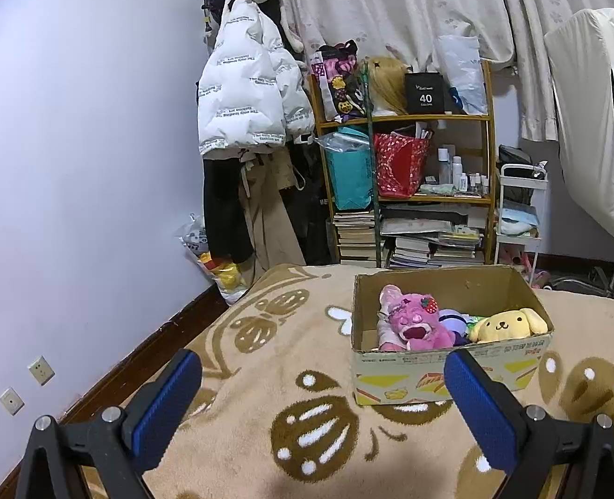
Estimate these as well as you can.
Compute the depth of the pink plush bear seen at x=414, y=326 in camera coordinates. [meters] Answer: 0.271 m
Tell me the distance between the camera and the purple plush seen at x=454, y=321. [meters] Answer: 0.349 m
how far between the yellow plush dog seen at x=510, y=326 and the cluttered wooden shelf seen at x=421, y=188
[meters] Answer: 0.914 m
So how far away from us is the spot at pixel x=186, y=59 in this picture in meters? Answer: 1.112 m
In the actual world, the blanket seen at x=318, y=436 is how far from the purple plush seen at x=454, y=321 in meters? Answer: 0.234 m
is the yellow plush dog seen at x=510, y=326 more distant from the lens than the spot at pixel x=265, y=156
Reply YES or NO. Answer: NO
